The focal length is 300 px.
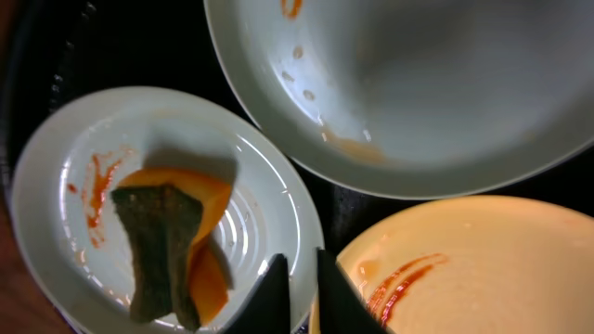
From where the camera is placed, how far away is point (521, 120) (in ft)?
0.449

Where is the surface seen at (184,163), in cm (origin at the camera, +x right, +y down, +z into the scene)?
(-6.5, -0.1, 17.8)

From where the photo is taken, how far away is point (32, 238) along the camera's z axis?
0.633 ft

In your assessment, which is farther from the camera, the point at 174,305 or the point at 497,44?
the point at 174,305

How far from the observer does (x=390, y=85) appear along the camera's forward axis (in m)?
0.144

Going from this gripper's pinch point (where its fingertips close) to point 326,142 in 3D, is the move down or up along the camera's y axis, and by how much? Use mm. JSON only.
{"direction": "up", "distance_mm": 47}

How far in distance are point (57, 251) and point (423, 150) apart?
24.0cm

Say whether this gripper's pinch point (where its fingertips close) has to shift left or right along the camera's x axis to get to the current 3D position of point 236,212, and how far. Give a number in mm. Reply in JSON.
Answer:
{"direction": "left", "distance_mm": 36}

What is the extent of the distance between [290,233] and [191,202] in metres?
0.062

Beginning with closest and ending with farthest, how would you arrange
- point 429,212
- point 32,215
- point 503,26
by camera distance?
point 503,26, point 429,212, point 32,215

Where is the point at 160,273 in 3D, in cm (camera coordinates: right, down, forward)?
(-7.4, 5.9, 16.4)

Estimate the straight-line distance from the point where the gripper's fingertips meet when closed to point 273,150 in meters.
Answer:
0.075

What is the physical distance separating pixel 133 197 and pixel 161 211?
0.016 metres

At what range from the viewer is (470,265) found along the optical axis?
0.570 feet

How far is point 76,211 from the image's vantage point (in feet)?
0.642

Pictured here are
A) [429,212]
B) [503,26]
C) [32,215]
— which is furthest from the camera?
[32,215]

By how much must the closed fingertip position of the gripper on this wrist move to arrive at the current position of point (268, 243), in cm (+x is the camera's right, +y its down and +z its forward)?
(-1.6, 1.4, 9.4)

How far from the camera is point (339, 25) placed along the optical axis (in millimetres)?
135

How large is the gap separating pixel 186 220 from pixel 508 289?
0.614ft

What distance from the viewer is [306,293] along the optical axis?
0.186 m

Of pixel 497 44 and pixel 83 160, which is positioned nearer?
pixel 497 44

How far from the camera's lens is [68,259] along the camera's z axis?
0.205 metres

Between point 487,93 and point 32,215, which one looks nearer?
point 487,93

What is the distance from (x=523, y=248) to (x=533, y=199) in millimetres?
28

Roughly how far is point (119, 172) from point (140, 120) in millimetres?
39

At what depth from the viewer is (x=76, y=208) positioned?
0.639 ft

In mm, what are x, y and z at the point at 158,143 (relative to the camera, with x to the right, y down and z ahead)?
(-80, -13, 176)
